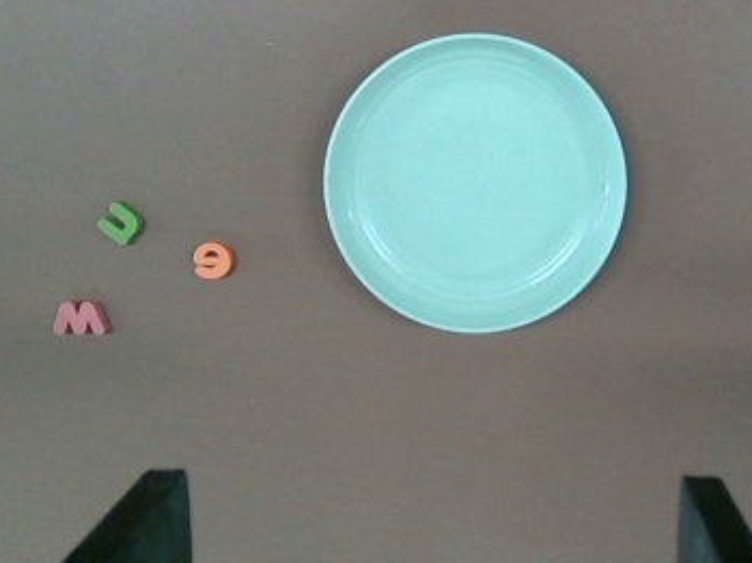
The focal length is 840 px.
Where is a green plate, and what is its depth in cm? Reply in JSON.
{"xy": [475, 182], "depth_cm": 56.8}
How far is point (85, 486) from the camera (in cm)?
60.9
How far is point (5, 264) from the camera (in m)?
0.582
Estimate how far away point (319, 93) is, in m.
0.564
